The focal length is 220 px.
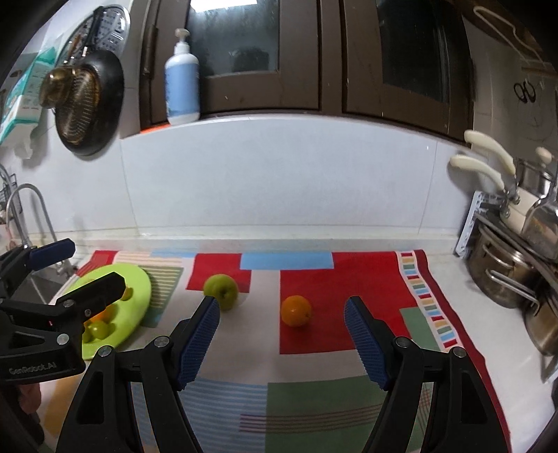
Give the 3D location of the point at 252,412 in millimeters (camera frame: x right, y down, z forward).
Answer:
(-30, 172, 162)

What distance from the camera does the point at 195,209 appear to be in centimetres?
36.5

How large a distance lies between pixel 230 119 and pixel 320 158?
15.6 centimetres

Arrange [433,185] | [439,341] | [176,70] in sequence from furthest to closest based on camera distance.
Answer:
[433,185]
[176,70]
[439,341]

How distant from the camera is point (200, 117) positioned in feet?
1.059

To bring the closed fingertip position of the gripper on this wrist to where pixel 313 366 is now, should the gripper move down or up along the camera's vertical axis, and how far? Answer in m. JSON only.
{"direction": "down", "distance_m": 0.107}

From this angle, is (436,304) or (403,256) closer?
(436,304)

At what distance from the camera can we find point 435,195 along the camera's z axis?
13.71 inches

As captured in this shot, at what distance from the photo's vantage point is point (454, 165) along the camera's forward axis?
29.2cm

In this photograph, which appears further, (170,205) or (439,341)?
(170,205)

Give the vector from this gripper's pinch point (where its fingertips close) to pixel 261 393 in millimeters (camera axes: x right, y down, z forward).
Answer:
(-23, 125, 53)

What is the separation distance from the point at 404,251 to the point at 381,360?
0.356 meters

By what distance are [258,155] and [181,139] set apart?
0.442 ft

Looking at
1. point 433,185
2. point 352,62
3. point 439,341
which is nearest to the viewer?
point 439,341

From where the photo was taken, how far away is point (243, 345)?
9.35 inches

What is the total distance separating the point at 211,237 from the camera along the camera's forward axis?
0.381m

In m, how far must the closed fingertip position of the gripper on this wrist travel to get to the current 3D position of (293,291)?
0.193

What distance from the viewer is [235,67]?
298 mm

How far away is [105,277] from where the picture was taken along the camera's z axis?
98mm

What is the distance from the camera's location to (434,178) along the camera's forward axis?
1.086 ft

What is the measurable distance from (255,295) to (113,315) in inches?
9.25

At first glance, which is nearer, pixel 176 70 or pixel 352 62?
pixel 176 70

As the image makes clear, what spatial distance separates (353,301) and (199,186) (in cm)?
32.2

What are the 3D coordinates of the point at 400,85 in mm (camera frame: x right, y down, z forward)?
(237, -309, 298)

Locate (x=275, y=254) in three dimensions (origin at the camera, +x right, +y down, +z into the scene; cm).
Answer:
(-1.2, 2.6, 37.7)

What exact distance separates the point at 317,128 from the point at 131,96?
1.199 feet

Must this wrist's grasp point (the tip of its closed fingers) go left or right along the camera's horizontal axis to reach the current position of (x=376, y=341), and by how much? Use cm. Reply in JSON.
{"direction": "right", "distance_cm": 3.7}
